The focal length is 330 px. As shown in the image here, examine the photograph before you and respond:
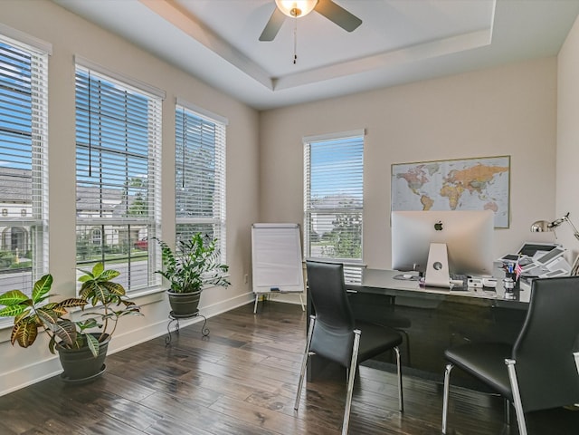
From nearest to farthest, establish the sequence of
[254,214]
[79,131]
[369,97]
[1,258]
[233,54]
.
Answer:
1. [1,258]
2. [79,131]
3. [233,54]
4. [369,97]
5. [254,214]

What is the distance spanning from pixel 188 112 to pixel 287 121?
155 centimetres

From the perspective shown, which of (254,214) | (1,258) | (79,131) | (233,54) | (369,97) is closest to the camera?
(1,258)

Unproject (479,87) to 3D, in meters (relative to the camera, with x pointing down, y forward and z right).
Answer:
(-1.48, 3.71, 2.15)

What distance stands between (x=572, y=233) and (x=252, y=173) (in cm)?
383

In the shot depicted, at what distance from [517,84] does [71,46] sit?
4371mm

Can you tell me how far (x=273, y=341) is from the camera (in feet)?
11.1

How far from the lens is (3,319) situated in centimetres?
239

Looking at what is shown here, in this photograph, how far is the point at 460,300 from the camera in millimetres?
2008

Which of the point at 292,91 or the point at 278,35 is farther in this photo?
the point at 292,91

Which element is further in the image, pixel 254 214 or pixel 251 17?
pixel 254 214

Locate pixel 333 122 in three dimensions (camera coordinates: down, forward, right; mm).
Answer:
(-1327, 4582, 616)

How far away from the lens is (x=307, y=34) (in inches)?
129

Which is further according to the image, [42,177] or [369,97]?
[369,97]

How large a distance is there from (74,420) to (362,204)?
363 centimetres

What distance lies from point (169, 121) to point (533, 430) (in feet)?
13.3

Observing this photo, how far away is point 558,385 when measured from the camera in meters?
1.48

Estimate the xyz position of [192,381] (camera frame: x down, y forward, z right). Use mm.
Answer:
(1272, 2541, -757)

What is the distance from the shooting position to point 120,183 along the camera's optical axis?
321cm

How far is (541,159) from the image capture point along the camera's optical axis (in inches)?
135

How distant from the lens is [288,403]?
223 centimetres

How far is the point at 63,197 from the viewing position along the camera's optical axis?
107 inches

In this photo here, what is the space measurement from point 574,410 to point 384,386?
1191 mm
